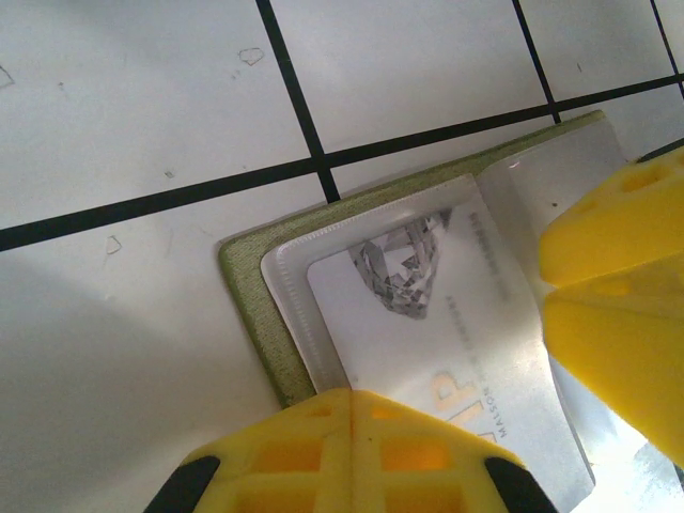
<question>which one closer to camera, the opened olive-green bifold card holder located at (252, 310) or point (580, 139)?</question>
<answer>The opened olive-green bifold card holder located at (252, 310) is nearer.</answer>
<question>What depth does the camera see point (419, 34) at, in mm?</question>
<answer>Maybe 130mm.</answer>
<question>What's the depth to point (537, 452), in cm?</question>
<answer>Approximately 11.4cm.</answer>
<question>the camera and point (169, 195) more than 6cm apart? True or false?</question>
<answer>True</answer>
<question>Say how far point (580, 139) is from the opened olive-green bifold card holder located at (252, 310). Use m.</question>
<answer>It comes to 0.129m.</answer>
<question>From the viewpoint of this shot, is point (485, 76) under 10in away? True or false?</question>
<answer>True</answer>
